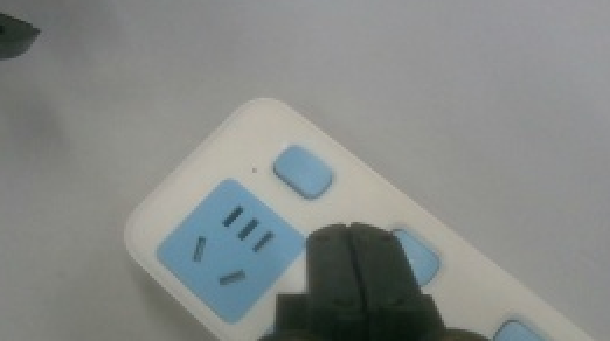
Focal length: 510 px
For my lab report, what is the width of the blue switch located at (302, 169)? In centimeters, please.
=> 1.2
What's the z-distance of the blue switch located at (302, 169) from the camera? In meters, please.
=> 0.158
